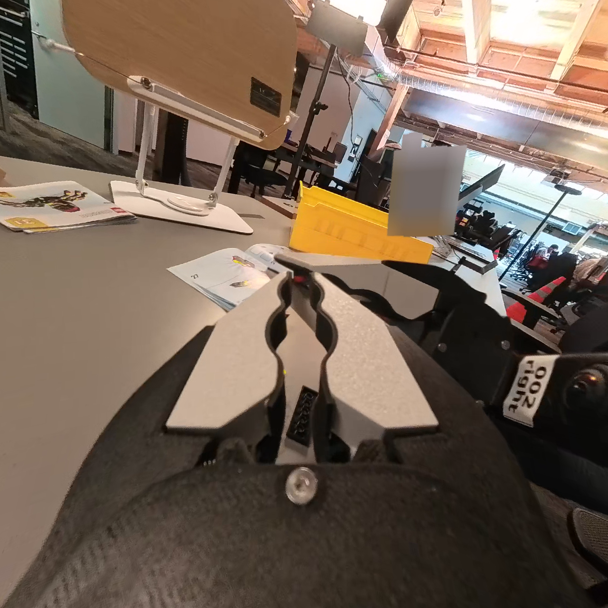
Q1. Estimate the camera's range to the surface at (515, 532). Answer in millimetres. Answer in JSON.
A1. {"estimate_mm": 48}

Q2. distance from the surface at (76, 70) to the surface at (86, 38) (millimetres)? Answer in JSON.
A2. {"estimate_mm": 4304}

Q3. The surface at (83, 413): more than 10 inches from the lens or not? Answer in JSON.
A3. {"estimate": false}

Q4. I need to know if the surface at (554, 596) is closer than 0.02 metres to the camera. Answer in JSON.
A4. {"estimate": false}

